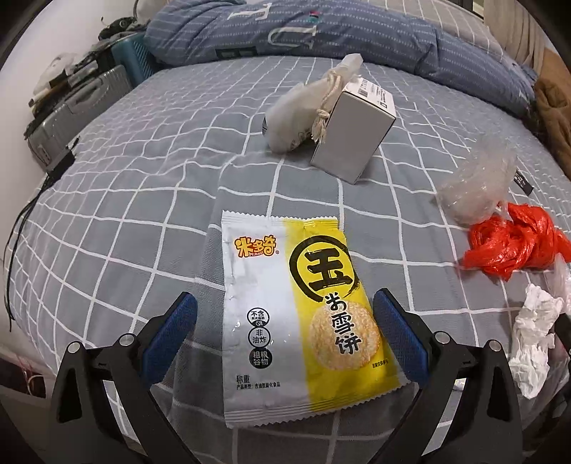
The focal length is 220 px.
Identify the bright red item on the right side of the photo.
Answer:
A knotted plastic bag
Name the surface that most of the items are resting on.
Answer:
A bed with a checked sheet
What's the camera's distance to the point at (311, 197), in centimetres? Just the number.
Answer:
15.7
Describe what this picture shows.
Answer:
A black gripper is held over a grey checked bedsheet where a yellow and clear snack wrapper lies flat, with a small box and several crumpled or tied plastic bags around it.
